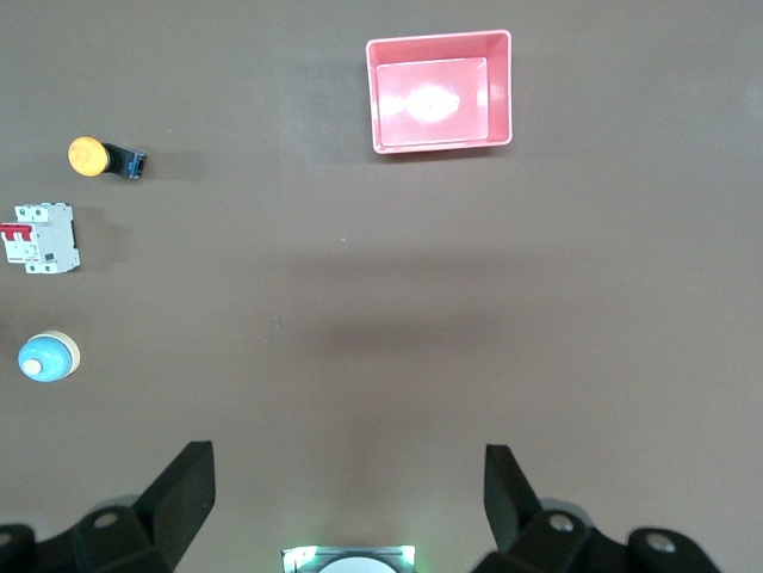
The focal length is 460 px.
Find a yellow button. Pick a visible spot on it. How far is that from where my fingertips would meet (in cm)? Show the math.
Where the fingertips would meet: at (354, 456), depth ≈ 16.4 cm
Yellow button: at (88, 155), depth ≈ 46.8 cm
Forward = object depth - fingertip depth = 46.8 - 16.4 = 30.4 cm
Right of the fingertips ≈ -29.2 cm
Down from the fingertips ≈ -19.5 cm
Total distance = √(forward² + right² + down²) = √(30.4² + (-29.2)² + (-19.5)²) = 46.4 cm
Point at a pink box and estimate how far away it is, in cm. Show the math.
Position in the image: (441, 88)
Edges: (437, 34), (446, 149)
Apparent size = √((446 - 437)² + (149 - 34)²) = 115 px
Actual size ≈ 12.2 cm
Depth = focal length · actual size / apparent size = 460 · 12.2 / 115 = 48.8 cm
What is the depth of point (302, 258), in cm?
57.6
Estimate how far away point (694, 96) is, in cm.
53.5
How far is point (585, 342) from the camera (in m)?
0.607
